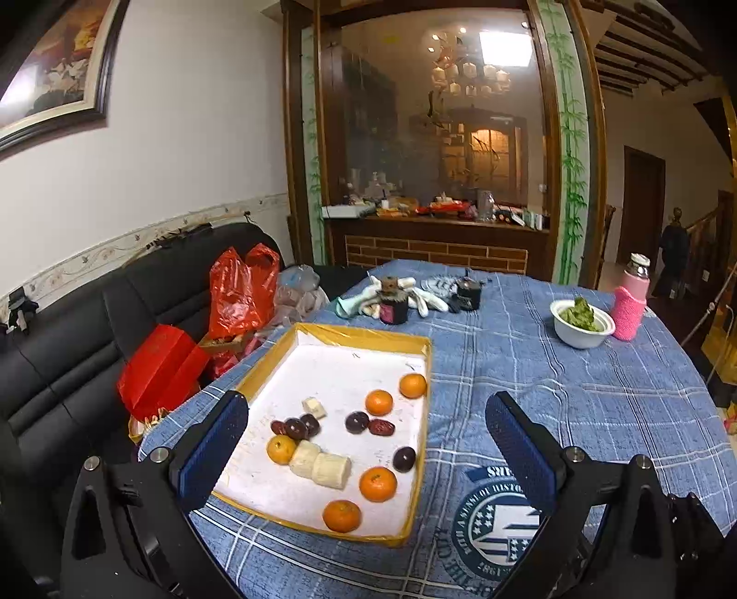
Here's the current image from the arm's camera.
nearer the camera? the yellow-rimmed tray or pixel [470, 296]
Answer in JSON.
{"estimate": "yellow-rimmed tray"}
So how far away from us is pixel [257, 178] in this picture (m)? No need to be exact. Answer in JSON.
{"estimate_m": 1.61}
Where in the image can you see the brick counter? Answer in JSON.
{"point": [437, 251]}
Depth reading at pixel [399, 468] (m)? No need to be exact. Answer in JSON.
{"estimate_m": 0.26}
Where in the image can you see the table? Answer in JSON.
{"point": [575, 392]}
